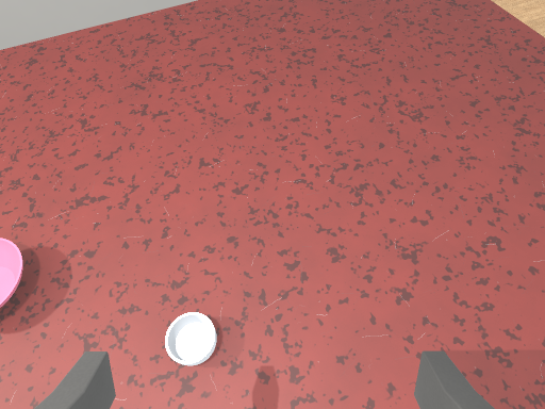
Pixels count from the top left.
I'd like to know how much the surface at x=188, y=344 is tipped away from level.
0 deg
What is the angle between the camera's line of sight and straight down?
33 deg
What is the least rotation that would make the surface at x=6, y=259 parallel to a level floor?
45 deg
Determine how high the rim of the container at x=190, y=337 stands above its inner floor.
0.015m
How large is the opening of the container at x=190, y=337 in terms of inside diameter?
0.035m
